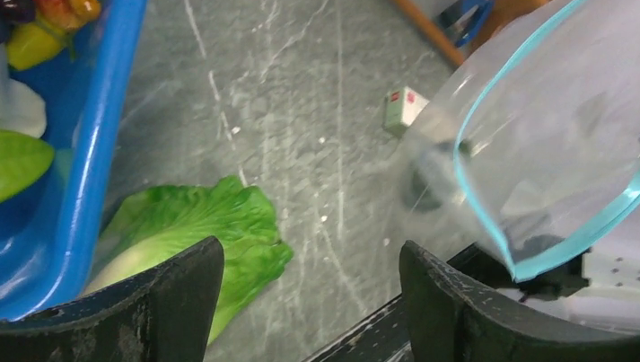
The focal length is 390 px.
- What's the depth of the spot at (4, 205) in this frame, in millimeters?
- About 274 mm
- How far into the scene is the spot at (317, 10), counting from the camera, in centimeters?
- About 50.2 cm
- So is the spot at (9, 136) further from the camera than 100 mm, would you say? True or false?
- True
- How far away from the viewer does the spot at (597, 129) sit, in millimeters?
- About 223 mm
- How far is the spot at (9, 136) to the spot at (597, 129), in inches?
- About 14.3 in
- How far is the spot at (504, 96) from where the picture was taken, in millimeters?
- About 235 mm
